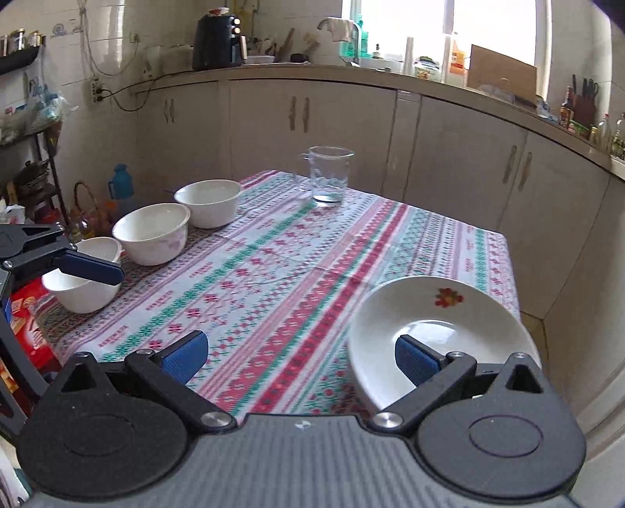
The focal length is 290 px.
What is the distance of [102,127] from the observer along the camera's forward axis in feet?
4.277

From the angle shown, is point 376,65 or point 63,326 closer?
point 63,326

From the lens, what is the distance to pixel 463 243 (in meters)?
0.443

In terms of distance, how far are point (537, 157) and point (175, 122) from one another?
1699mm

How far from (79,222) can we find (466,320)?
149.6 cm

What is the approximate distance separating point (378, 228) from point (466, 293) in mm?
222

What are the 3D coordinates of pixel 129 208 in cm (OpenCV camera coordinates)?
(-101.5, -35.5, 147.4)

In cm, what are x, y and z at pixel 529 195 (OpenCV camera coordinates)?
(77.9, -24.9, 75.4)

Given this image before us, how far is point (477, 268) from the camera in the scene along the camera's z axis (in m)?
0.383

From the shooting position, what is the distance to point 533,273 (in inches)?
34.03

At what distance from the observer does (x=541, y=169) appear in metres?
0.682

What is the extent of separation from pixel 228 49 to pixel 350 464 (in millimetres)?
1535

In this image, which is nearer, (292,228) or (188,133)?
(292,228)

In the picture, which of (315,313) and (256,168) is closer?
(315,313)

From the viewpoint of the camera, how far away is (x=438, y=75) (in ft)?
3.363

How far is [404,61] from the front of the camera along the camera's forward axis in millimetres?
1072

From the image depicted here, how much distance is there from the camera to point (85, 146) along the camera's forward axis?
1.256 m
